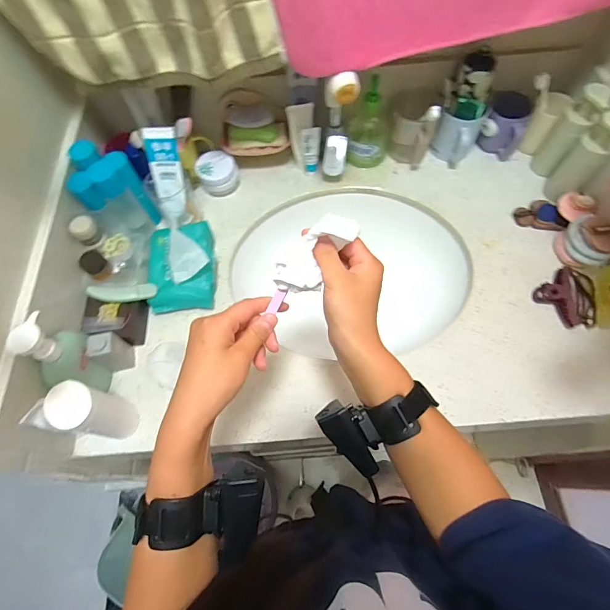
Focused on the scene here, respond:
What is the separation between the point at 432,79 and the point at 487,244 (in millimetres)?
315

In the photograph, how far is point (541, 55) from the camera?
26.21 inches

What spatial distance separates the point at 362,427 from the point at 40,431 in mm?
413

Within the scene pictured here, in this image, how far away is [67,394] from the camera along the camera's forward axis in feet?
1.489

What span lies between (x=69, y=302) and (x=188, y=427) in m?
0.398

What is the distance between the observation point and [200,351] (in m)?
0.300

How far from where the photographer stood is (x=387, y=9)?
0.449 metres

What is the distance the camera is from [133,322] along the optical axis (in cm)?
60.0

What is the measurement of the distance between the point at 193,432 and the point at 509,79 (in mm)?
816

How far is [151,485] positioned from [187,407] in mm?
65

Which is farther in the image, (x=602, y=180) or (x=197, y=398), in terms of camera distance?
(x=602, y=180)

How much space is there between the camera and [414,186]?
0.733 m

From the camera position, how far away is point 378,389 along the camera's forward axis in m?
0.323

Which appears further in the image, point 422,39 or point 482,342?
point 482,342

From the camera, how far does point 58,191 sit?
0.574m

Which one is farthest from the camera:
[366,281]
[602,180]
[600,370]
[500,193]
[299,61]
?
[500,193]

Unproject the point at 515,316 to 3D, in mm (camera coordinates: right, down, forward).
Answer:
(348, 19, 618)

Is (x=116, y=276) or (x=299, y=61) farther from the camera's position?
(x=116, y=276)

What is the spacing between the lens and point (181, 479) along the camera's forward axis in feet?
0.940

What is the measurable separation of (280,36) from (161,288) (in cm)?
40.0

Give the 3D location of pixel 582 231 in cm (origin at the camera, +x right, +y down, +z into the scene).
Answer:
(45.0, -11.8, 60.6)

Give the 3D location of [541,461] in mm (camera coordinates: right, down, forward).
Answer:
(716, 472, 1129)

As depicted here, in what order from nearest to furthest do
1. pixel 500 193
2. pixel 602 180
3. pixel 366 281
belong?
pixel 366 281 < pixel 602 180 < pixel 500 193
